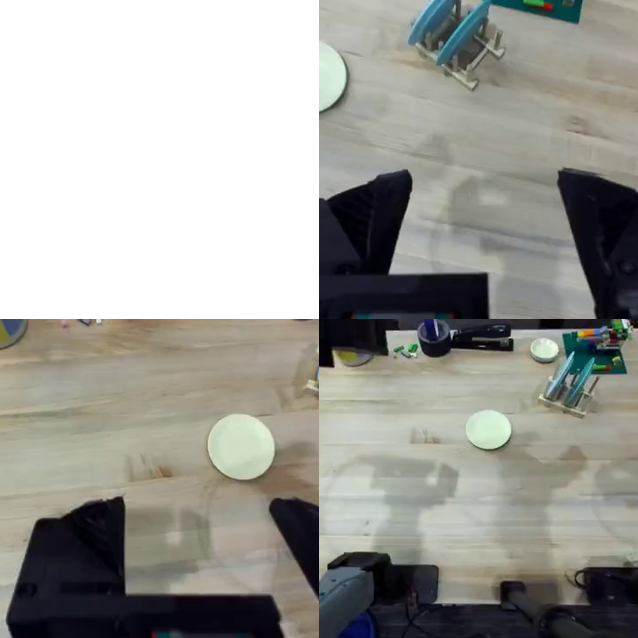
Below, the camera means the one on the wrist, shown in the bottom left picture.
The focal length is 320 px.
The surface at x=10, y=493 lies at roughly 50.4 cm from the camera.
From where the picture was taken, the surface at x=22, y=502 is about 50.5 cm away.
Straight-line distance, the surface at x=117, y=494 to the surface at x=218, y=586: 22.0 cm.
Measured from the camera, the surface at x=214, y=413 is 57.8 cm away.
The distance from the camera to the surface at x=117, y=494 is 53.0 cm.
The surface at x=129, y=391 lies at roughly 56.3 cm from the camera.
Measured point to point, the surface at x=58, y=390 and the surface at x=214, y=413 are 27.4 cm apart.
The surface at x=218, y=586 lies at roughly 53.1 cm from the camera.
